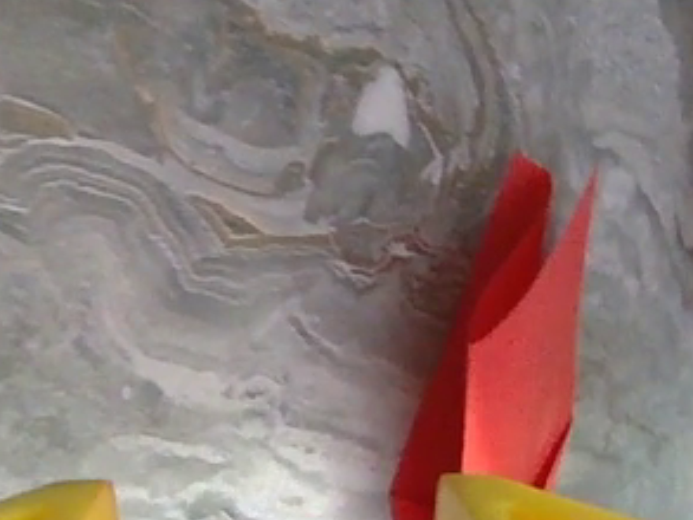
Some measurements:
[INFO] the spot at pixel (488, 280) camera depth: 26 centimeters
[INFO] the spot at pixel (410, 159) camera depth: 23 centimeters
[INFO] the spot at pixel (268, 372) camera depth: 21 centimeters
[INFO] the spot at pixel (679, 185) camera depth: 36 centimeters
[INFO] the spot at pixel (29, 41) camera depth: 15 centimeters
